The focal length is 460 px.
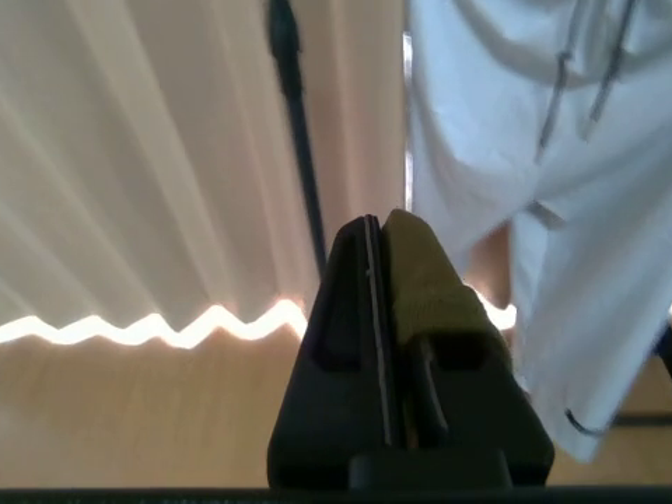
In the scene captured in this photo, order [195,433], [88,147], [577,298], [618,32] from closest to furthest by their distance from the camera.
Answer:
1. [618,32]
2. [577,298]
3. [88,147]
4. [195,433]

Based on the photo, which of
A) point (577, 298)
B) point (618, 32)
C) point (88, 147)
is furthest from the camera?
point (88, 147)

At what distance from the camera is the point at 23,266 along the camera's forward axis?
1.002 metres

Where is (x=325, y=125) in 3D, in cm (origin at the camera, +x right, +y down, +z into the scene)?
(-1.7, -20.3, 72.8)

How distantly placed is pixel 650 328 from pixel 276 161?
1.933 feet

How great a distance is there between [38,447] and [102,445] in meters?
0.154

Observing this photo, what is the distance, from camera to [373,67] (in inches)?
26.72

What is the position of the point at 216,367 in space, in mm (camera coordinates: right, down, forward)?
(-289, 278, 1105)

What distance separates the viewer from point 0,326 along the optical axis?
1.186 metres

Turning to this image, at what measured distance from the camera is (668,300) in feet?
1.623

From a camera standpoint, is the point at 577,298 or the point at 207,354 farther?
the point at 207,354

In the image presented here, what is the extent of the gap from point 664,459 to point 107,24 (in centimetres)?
123.9

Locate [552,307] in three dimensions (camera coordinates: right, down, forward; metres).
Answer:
(0.304, 0.077, 0.632)

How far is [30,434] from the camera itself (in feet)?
3.450

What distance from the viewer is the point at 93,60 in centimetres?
66.2

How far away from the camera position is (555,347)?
25.64 inches

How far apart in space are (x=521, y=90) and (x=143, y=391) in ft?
3.340

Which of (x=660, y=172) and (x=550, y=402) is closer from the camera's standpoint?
(x=660, y=172)

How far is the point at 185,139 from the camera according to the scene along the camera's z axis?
75.5 cm

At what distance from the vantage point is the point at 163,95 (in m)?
0.701

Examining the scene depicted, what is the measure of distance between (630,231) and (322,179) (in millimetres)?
477

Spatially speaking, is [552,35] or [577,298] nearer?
[552,35]

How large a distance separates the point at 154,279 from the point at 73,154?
338 mm
